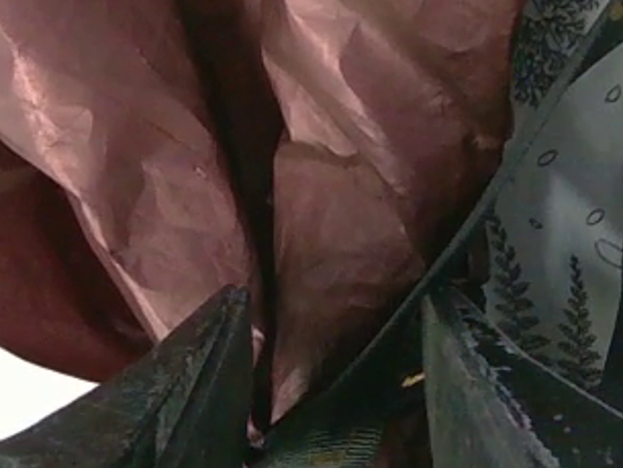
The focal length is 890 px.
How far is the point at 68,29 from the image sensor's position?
0.481 feet

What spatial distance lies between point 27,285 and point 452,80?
8.5 centimetres

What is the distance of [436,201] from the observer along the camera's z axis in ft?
0.457

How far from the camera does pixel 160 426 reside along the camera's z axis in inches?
3.49

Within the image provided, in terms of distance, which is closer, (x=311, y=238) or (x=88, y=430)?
(x=88, y=430)

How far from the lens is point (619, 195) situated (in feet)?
0.528

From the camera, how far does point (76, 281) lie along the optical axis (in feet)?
0.548

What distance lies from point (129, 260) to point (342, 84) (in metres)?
0.051

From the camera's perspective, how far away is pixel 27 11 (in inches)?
5.69

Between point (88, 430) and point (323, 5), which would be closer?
point (88, 430)

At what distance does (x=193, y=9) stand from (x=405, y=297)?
0.067m

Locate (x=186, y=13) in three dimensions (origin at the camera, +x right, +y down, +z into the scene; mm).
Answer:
(-23, -41, 163)

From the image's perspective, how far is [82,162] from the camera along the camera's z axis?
148 mm

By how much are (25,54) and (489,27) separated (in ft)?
0.245

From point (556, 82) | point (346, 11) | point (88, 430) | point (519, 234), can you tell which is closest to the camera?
point (88, 430)

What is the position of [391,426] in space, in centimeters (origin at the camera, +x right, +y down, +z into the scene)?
(1.3, 3.1, 14.6)

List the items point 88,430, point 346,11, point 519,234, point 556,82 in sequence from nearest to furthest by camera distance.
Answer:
point 88,430, point 346,11, point 556,82, point 519,234

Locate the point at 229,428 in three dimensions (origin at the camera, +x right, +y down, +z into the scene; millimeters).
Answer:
(-10, 25, 116)

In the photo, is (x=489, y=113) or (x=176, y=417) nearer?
(x=176, y=417)

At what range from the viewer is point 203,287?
0.510 feet

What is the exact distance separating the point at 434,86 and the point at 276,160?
0.030 meters

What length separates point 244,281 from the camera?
0.513 feet
